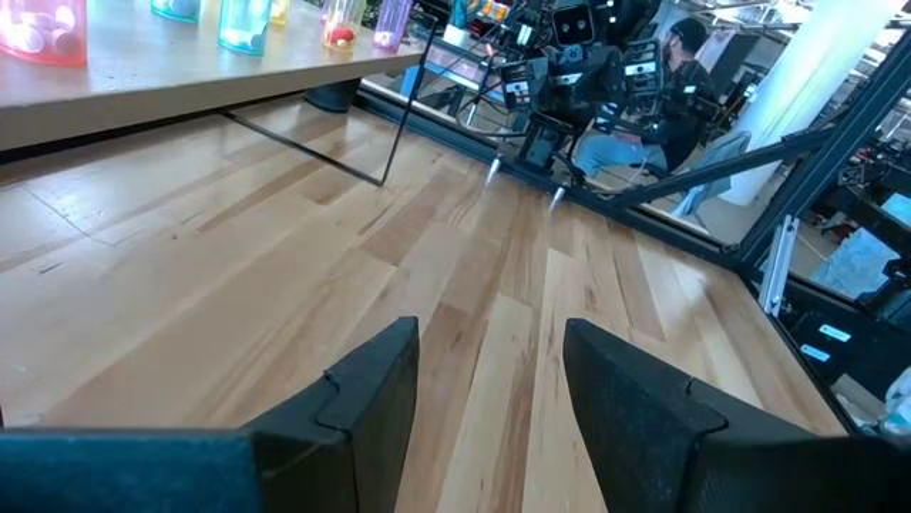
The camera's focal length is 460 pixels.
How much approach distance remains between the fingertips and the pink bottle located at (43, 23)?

57 millimeters

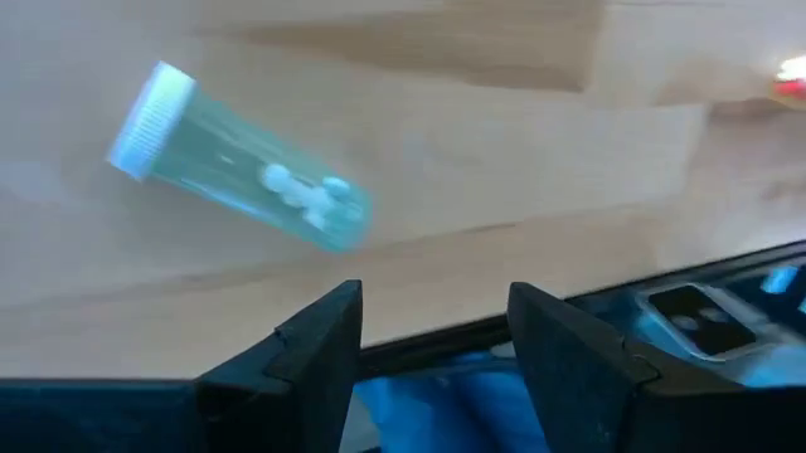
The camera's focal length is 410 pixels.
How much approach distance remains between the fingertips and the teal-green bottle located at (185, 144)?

20 millimeters

